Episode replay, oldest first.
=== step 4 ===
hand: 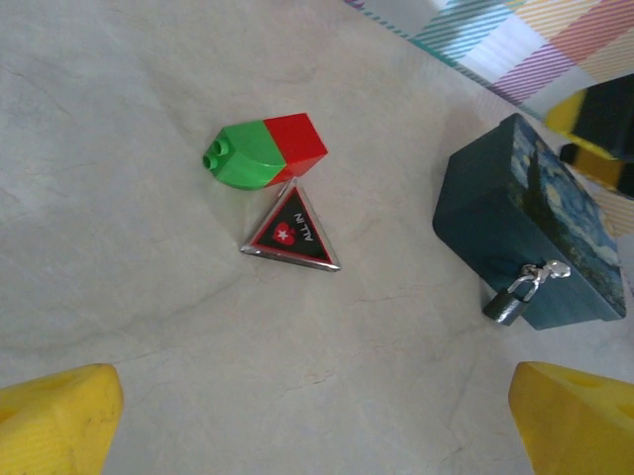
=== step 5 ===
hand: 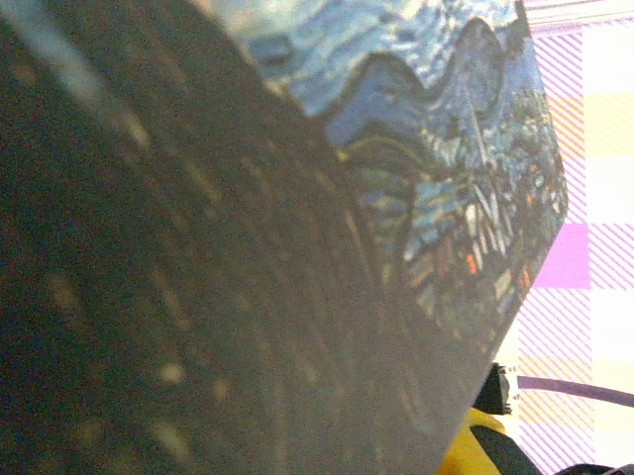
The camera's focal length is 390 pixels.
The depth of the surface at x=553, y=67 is 54.0 centimeters.
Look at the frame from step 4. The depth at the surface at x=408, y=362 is 27.1 centimeters.
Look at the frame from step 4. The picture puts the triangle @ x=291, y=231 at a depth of 24.4 centimeters.
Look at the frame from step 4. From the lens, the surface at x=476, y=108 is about 50.2 centimeters away.
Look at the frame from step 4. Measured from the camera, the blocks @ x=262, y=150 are 22.4 centimeters away.
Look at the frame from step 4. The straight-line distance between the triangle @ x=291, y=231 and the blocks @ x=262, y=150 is 5.2 centimeters.
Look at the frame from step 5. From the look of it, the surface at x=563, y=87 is 53.4 centimeters from the camera.
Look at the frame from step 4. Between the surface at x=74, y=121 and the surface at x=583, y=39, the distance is 63.7 centimeters.
